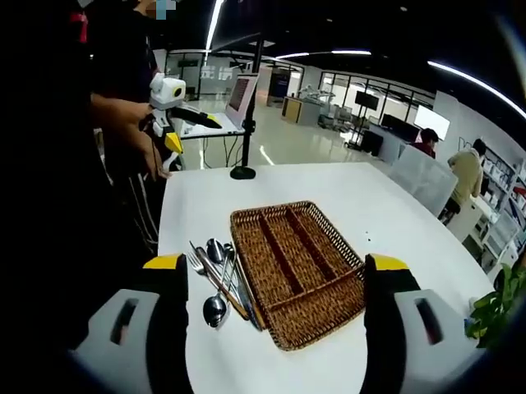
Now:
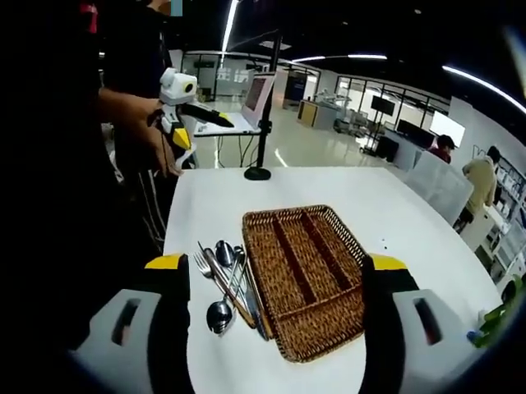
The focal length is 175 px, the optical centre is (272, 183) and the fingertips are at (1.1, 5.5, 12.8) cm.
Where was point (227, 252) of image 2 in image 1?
[217, 249]
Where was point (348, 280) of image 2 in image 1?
[332, 271]
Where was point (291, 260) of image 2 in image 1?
[278, 254]
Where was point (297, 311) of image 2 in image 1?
[286, 301]
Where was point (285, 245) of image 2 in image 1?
[271, 241]
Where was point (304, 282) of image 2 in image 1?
[291, 275]
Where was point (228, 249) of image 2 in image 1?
[219, 247]
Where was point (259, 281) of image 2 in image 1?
[249, 275]
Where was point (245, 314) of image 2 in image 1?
[238, 306]
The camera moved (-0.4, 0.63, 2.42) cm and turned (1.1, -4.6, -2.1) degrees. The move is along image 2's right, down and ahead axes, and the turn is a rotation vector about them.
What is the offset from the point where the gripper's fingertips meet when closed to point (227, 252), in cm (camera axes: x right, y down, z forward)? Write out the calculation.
In image 1: (217, 249)
Lens distortion: small
Corrected for the turn = (217, 249) rotated by (-1.1, 4.6, 2.1) degrees = (229, 250)
Shift in x = 229 - 227 = 2 px, too small to triangulate
Depth ≈ 34.1 cm
Right of the camera ≈ -9.6 cm
Down from the camera ≈ 14.8 cm
Offset = (right, down, depth) - fingertips = (-9.6, 14.8, 34.1) - (1.1, 5.5, 12.8) = (-10.7, 9.3, 21.3) cm
Would closing now pinch that exact spot? no
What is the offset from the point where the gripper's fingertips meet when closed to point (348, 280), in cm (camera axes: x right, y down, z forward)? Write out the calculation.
In image 1: (332, 271)
Lens distortion: too large to triangulate
Depth ≈ 29.2 cm
Right of the camera ≈ 15.5 cm
Down from the camera ≈ 20.0 cm
Offset = (right, down, depth) - fingertips = (15.5, 20.0, 29.2) - (1.1, 5.5, 12.8) = (14.4, 14.5, 16.4) cm
Would closing now pinch that exact spot? no
